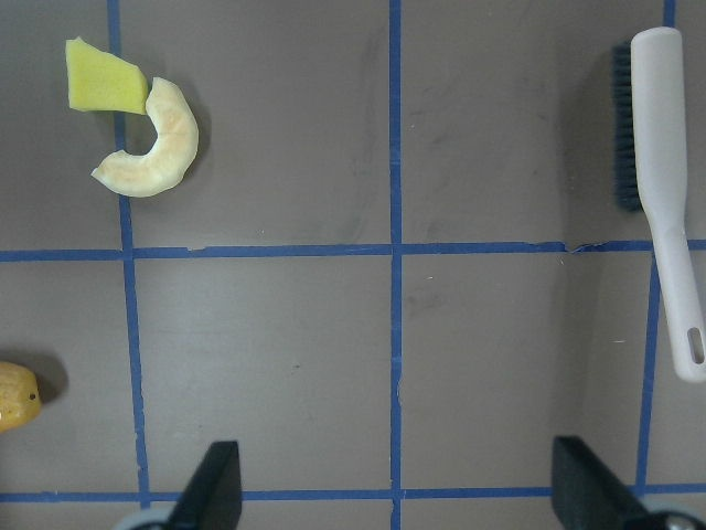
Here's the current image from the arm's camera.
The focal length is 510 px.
[request] What's the camera depth reading for the brush at 662,166 (cm)?
[reply] about 39.9 centimetres
[request] Find the distance between the spot at 467,171 and the camera. Give it in cm.
[reply] about 45.6 centimetres
[request] In this picture, how far from the camera is the spot at 378,504 (cm)?
[reply] about 50.0 centimetres
[request] How far is the spot at 683,86 from me, looking through this camera (cm)?
[reply] about 40.0 centimetres
[request] How much is the distance from the spot at 168,200 to the brush at 662,166 (cm)?
[reply] about 41.7 centimetres
[request] How far away from the viewer does the spot at 446,404 sit (cm)?
[reply] about 48.6 centimetres
[request] From the camera, how far is the spot at 168,200 (cm)?
[reply] about 46.3 centimetres
